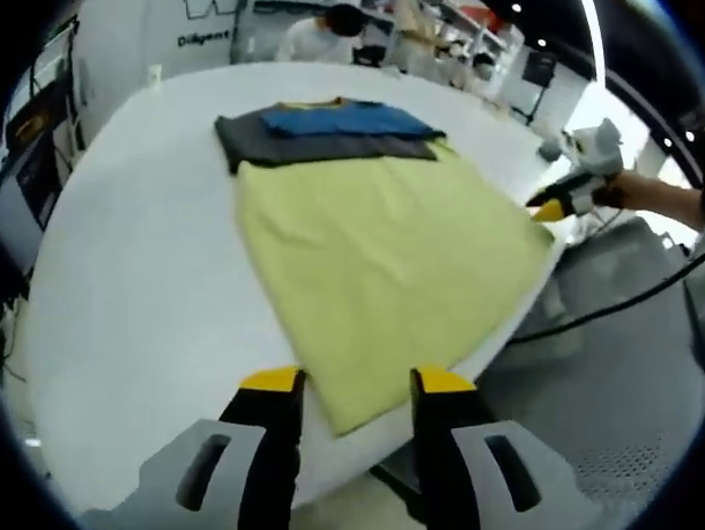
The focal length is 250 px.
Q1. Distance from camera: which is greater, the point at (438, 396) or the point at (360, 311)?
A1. the point at (360, 311)

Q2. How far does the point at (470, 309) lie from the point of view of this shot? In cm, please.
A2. 17.9 cm

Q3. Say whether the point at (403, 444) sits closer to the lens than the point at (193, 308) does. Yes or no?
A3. yes

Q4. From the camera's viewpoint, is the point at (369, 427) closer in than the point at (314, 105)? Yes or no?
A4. yes

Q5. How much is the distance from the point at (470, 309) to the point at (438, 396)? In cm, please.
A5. 11.8 cm

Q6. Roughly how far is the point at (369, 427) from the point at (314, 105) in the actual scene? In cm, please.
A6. 45.6 cm

